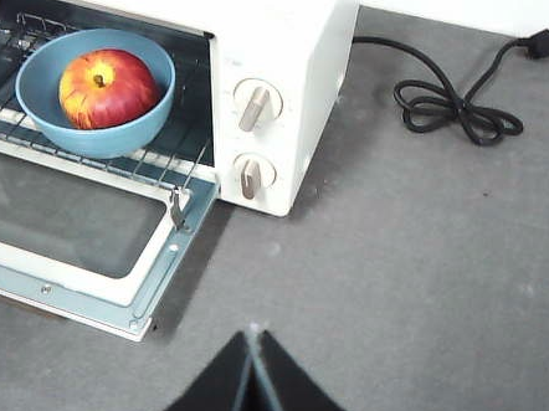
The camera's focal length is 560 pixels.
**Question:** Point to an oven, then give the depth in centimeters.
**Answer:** [270, 4], 38.9 centimeters

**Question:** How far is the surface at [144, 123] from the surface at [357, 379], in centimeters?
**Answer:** Approx. 25.7 centimeters

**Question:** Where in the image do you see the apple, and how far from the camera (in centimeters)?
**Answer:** [109, 88], 41.8 centimeters

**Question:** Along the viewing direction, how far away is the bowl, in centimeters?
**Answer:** Approx. 44.8 centimeters

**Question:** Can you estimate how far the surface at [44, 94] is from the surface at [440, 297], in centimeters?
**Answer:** Approx. 37.4 centimeters

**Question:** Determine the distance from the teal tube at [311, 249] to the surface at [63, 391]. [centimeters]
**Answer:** I can't spot any teal tube.

